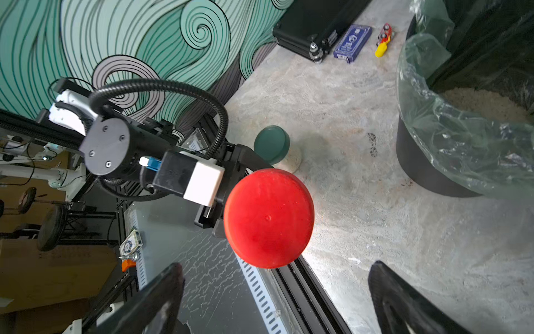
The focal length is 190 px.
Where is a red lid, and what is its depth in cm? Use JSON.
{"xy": [269, 216], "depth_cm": 12.3}
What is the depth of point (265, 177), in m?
0.130
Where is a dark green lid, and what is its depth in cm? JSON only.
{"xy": [271, 143], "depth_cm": 40.9}
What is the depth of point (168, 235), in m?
0.622
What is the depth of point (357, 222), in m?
0.390
